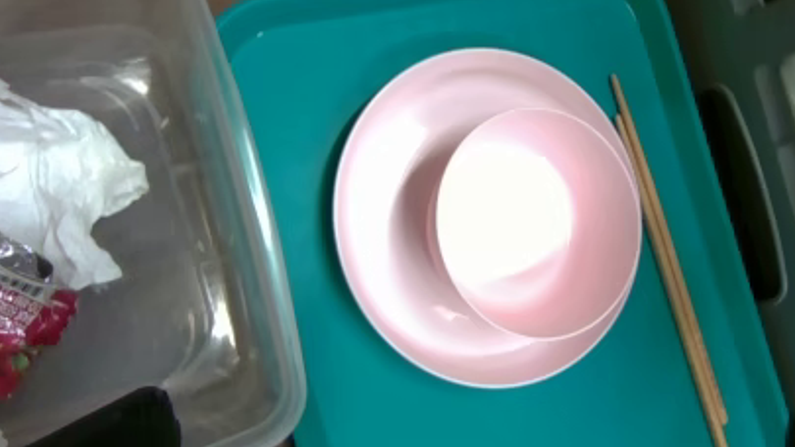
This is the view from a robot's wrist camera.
Operator: If this photo were cropped to just its left half, would most of the pink bowl at [536, 204] survive the crop?
Robot: No
Operator: If the image were cropped to keep only x >= width / 2, would the pink bowl at [536, 204] be cut out?
Robot: No
